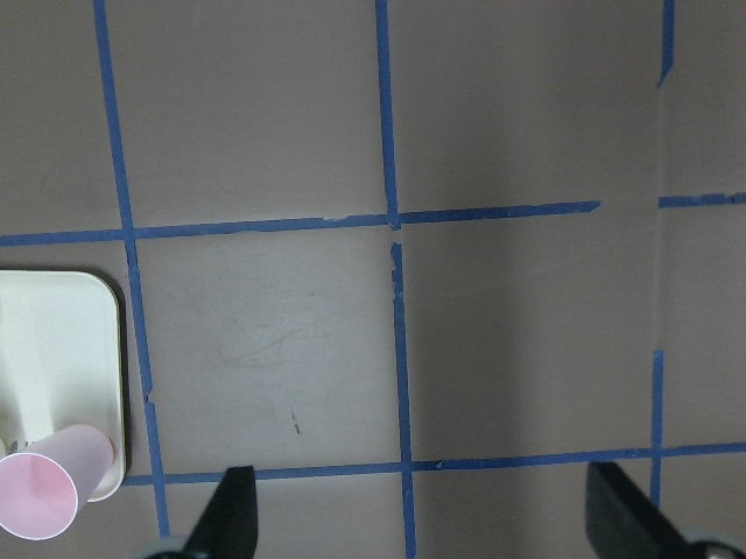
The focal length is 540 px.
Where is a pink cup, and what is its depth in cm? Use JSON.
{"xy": [48, 480], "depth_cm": 49.0}
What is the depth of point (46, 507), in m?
0.47
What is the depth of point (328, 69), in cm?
46.9
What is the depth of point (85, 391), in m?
0.51
